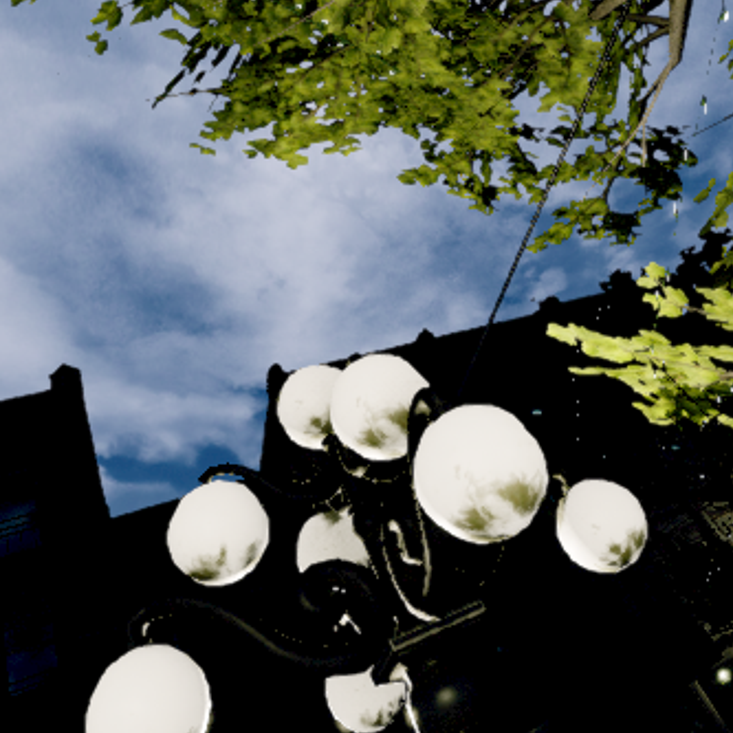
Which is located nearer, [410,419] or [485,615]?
[410,419]

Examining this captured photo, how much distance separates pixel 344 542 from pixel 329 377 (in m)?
0.51

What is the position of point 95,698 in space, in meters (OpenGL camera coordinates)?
(-0.55, -0.67, -1.54)

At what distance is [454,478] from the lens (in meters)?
1.26

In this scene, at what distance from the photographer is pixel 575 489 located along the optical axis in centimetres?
207

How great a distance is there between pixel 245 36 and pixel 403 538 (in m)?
3.03

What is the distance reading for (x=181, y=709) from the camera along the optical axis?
60.5 inches

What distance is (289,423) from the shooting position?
2092mm

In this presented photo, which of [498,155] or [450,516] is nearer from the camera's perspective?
[450,516]

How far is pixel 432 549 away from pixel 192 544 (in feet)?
1.93

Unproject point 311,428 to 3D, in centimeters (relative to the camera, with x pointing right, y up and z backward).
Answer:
(-16, -17, -206)

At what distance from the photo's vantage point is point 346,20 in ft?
10.5

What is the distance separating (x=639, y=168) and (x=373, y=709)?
3843mm

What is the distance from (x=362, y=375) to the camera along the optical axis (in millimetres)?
1645

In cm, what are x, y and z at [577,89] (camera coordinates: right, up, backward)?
(119, 156, -377)

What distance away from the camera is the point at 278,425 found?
844 inches

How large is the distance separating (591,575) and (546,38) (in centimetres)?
1767

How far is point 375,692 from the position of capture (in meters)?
2.21

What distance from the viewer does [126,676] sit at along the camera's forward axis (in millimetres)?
1542

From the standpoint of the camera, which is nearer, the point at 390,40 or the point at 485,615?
the point at 485,615

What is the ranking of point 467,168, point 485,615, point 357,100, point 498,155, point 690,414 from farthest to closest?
point 467,168
point 498,155
point 357,100
point 690,414
point 485,615

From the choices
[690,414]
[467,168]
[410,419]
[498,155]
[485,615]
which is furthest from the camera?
[467,168]

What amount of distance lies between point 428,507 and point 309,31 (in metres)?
3.17
